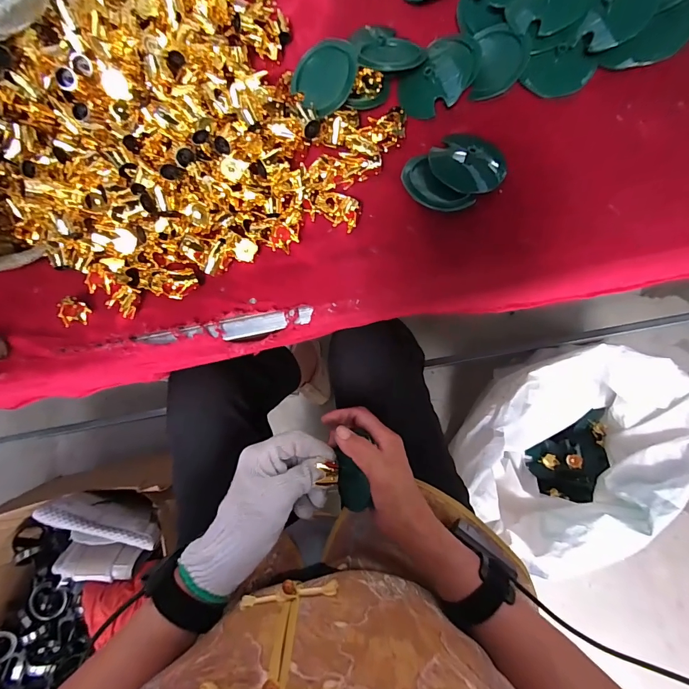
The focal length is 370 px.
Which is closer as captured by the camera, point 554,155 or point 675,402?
point 554,155

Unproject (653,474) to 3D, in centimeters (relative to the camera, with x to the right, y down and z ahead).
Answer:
(49.4, 20.7, 58.7)

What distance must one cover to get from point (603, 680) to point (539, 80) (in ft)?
1.823

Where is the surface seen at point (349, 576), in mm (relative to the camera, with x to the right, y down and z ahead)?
(5, 200, 317)

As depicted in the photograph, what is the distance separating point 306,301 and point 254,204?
4.55 inches

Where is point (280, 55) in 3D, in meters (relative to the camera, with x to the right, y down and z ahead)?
(-0.075, -0.342, 0.435)

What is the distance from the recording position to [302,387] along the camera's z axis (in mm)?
830

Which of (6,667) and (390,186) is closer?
(390,186)

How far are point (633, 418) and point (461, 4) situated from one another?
26.09 inches

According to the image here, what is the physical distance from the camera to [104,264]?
0.403 m

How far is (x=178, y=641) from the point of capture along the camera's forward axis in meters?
0.302

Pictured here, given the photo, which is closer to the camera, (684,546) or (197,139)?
(197,139)

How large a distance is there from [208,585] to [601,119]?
568mm

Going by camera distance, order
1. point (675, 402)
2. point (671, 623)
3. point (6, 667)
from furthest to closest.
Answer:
1. point (671, 623)
2. point (6, 667)
3. point (675, 402)

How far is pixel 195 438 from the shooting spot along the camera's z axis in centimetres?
49.9

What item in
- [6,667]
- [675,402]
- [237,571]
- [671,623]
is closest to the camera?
[237,571]

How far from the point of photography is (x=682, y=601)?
3.001 ft

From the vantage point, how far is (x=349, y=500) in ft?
1.230

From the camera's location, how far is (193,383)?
49.7 cm

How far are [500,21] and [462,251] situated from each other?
24.9 centimetres

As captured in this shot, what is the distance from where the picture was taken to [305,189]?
37.6cm

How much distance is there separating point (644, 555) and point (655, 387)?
25.88 inches

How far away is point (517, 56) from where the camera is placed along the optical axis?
0.363 meters
